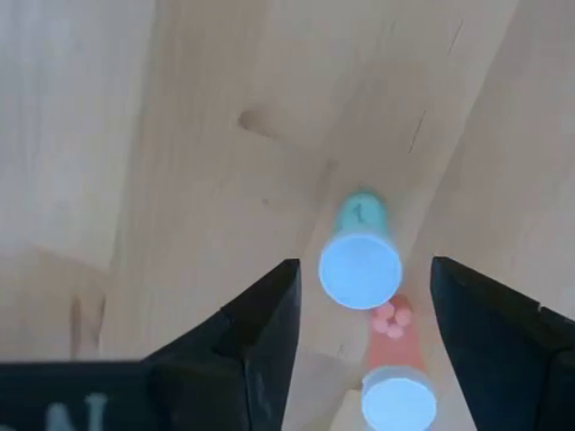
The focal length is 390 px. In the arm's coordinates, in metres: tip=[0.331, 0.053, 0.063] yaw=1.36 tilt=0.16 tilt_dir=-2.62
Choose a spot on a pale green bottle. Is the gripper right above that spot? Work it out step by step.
Pale green bottle: at (359, 259)
Spot straight below the gripper: (369, 261)
Gap right in the picture ~ -0.002 m
Gap up in the picture ~ 0.001 m
Picture right, in the arm's axes = (cos(yaw), sin(yaw)) = (cos(1.36), sin(1.36)) = (0.209, 0.978)
Picture up, in the arm's axes = (-sin(yaw), cos(yaw)) = (-0.978, 0.209)
Move = gap right * picture right + gap up * picture up = -0.002 * (0.209, 0.978) + 0.001 * (-0.978, 0.209) = (-0.001, -0.002) m
Target = tip + move = (0.331, 0.053) + (-0.001, -0.002) = (0.330, 0.051) m
Length of the move = sqrt((-0.001)**2 + (-0.002)**2) = 0.002 m
Lined up (within 0.02 m)? 0.002 < 0.02, so yes
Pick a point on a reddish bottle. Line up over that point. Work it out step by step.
Reddish bottle: at (393, 358)
Spot straight below the gripper: (369, 261)
Gap right in the picture ~ 0.012 m
Gap up in the picture ~ -0.050 m
Picture right, in the arm's axes = (cos(yaw), sin(yaw)) = (cos(1.36), sin(1.36)) = (0.209, 0.978)
Picture up, in the arm's axes = (-sin(yaw), cos(yaw)) = (-0.978, 0.209)
Move = gap right * picture right + gap up * picture up = 0.012 * (0.209, 0.978) + (-0.050) * (-0.978, 0.209) = (0.051, 0.001) m
Target = tip + move = (0.331, 0.053) + (0.051, 0.001) = (0.382, 0.054) m
Length of the move = sqrt(0.051**2 + 0.001**2) = 0.051 m
Lined up to begin with (within 0.02 m)? 0.051 >= 0.02, so no
